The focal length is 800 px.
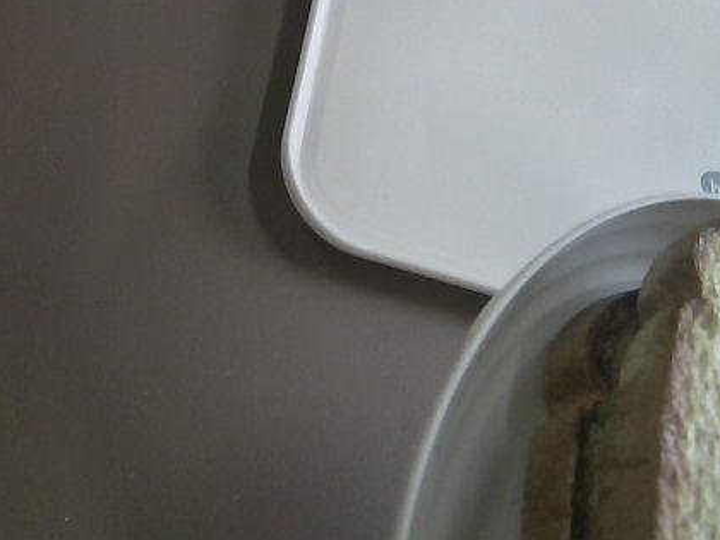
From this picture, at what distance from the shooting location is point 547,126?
0.310 m

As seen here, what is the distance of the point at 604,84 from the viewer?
32.7cm

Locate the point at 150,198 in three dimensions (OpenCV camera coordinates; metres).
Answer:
(-0.065, -0.022, 0.244)

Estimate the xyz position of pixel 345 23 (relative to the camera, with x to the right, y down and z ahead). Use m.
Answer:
(-0.005, -0.089, 0.282)

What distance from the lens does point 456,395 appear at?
0.598 ft

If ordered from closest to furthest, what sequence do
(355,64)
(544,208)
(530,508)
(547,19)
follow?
(530,508), (355,64), (544,208), (547,19)

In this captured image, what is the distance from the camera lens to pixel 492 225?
291 millimetres

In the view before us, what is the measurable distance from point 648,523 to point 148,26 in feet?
0.678

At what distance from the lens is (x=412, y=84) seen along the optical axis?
11.36 inches

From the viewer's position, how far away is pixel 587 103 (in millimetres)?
321

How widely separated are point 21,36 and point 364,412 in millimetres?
159

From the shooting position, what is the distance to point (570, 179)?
0.308m

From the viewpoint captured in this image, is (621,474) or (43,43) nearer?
(621,474)

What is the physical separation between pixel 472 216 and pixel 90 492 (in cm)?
15.5

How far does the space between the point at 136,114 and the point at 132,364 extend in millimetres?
78

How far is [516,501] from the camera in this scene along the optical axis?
0.592ft

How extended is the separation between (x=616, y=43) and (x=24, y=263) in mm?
250

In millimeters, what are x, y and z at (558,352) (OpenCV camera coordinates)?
(46, 19, 188)

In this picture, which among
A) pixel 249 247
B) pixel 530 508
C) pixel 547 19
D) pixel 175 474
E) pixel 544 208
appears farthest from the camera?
pixel 547 19

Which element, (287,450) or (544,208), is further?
(544,208)

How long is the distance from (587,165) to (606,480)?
0.191 m

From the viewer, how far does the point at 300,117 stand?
265 mm

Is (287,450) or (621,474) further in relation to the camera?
(287,450)
